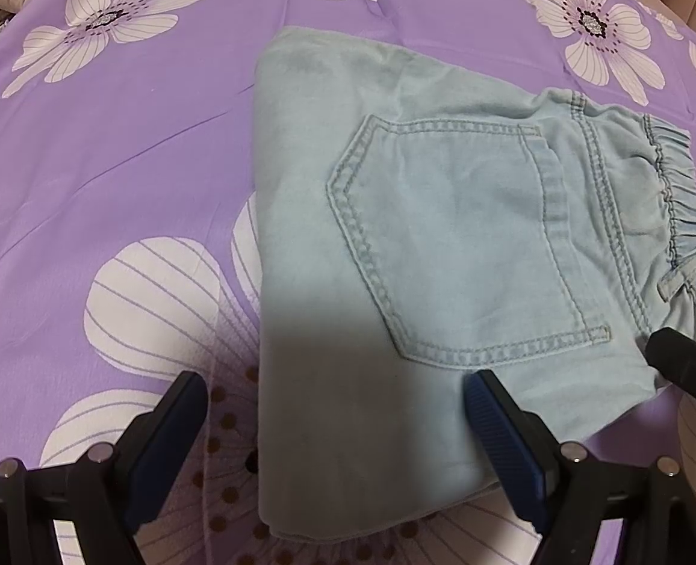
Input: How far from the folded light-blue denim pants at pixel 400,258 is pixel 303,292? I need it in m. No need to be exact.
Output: It comes to 0.04 meters.
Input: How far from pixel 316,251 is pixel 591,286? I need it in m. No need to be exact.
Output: It comes to 0.12 meters.
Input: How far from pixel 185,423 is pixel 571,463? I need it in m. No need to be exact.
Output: It comes to 0.10 meters.
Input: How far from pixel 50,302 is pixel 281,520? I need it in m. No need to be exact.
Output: It comes to 0.14 meters.
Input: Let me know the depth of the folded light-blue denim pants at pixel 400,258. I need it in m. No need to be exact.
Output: The folded light-blue denim pants at pixel 400,258 sits about 0.12 meters away.
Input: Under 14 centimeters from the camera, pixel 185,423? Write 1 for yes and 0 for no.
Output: 1
